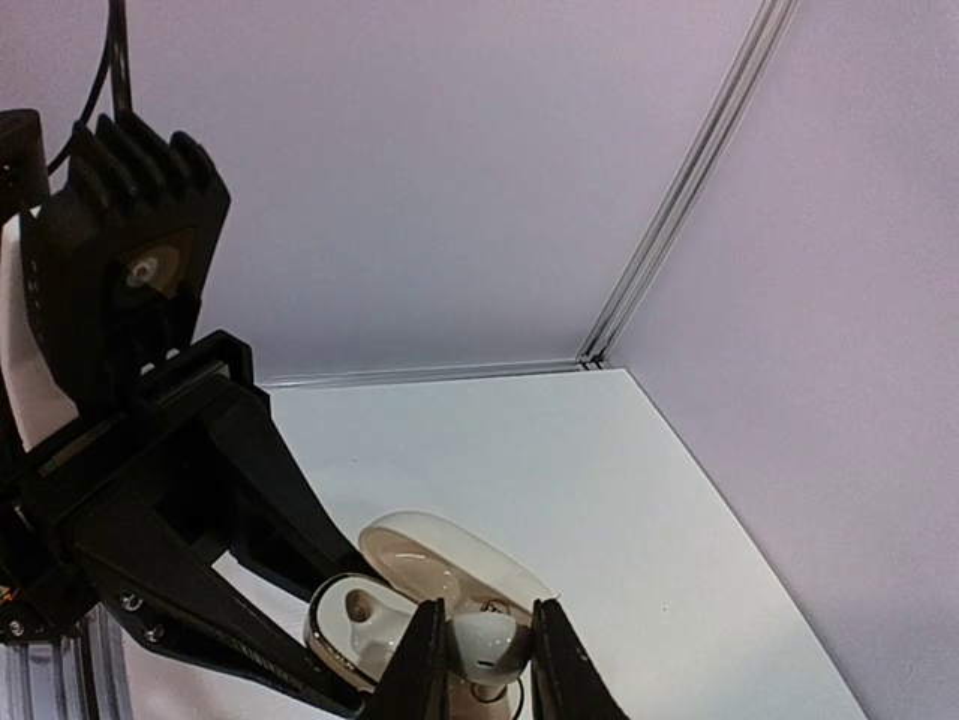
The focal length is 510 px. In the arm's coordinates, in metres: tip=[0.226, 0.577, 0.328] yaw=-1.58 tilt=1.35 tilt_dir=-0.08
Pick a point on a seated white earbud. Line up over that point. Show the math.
Seated white earbud: pixel (487, 645)
Going straight down, the gripper lands at: (487, 622)
Gap right in the image ≈ 0.000 m
Gap up in the image ≈ -0.004 m
Image right, in the arm's axes = (cos(yaw), sin(yaw)) = (cos(-1.58), sin(-1.58)) = (-0.009, -1.000)
Image up, in the arm's axes = (-sin(yaw), cos(yaw)) = (1.000, -0.009)
Move = gap right × image right + gap up × image up = 0.000 × (-0.009, -1.000) + (-0.004) × (1.000, -0.009) = (-0.004, 0.000) m
Target = tip + move = (0.226, 0.577) + (-0.004, 0.000) = (0.222, 0.577) m
Distance to move = √((-0.004)² + 0.000²) = 0.004 m
Already lined up (within 0.02 m)? 0.004 < 0.02, so yes
